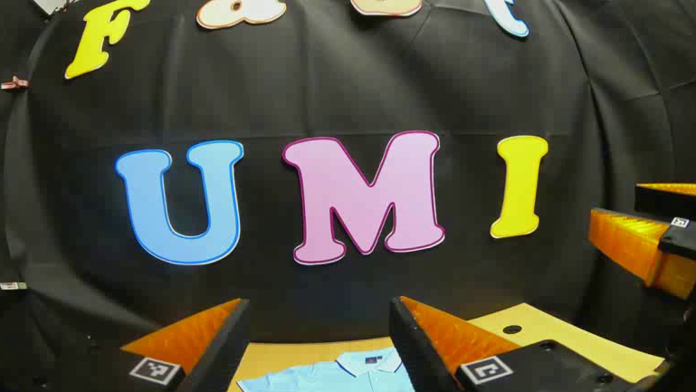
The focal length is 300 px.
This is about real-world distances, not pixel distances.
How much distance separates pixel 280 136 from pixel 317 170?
115mm

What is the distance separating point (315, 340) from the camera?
2.293 ft

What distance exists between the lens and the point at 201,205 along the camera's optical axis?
1.888ft

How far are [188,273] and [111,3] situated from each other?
985 mm

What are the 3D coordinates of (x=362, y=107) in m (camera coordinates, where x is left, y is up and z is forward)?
(-0.034, 0.220, 0.607)

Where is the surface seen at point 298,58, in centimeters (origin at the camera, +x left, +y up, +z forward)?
(10.8, 35.4, 58.3)

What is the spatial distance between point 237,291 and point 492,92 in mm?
839

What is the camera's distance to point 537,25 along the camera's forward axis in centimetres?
62.2

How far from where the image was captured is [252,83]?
1.881 ft

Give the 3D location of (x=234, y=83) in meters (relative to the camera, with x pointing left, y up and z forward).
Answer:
(0.251, 0.284, 0.567)

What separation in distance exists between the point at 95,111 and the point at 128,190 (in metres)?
0.28

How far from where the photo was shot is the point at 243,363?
0.57 meters

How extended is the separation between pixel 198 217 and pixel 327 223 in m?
0.28

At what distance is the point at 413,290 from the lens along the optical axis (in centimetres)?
67.2

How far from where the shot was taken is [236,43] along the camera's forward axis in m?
0.56

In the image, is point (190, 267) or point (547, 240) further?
point (547, 240)

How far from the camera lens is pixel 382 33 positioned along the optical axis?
0.60 meters

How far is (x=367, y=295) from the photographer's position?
0.67 meters

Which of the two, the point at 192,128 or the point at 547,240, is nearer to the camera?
the point at 192,128

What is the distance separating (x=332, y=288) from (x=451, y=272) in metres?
0.29
